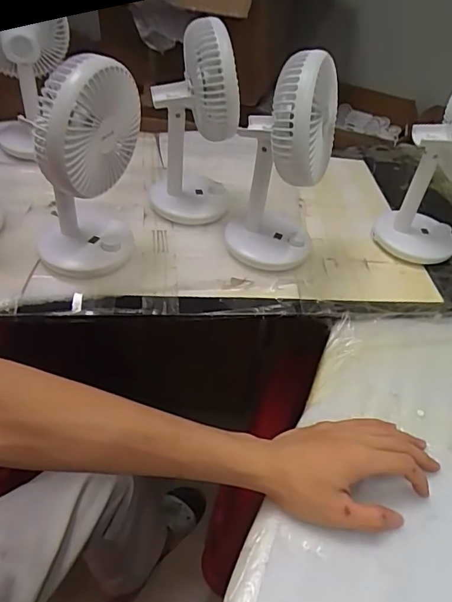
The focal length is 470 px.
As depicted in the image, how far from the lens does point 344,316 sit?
0.565 meters

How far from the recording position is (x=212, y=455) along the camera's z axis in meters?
0.369

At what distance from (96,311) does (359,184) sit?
1.614 ft

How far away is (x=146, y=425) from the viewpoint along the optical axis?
1.169ft

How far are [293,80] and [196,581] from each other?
1.072 m

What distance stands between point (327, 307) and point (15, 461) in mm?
372

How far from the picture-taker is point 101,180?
47.9cm

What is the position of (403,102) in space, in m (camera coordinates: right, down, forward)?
(0.736, -0.824, 1.962)

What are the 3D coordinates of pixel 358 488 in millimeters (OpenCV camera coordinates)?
(120, 170, 431)

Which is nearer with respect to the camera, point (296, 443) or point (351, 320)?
point (296, 443)

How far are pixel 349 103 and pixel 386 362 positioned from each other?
1821mm

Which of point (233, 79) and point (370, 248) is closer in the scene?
point (233, 79)

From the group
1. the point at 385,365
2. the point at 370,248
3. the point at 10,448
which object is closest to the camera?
the point at 10,448

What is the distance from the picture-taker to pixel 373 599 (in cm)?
35.4

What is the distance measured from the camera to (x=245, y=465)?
14.79 inches

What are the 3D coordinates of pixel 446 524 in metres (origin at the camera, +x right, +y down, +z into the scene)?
(0.184, 0.187, 0.396)

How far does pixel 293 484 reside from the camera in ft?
1.234

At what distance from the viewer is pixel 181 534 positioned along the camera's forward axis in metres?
1.086

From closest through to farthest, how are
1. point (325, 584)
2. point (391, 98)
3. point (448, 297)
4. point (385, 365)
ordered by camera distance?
point (325, 584), point (385, 365), point (448, 297), point (391, 98)

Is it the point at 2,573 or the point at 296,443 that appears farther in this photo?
the point at 2,573

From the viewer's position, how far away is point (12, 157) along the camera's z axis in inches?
29.05

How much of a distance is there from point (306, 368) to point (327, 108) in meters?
0.320

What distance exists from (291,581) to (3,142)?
2.393ft
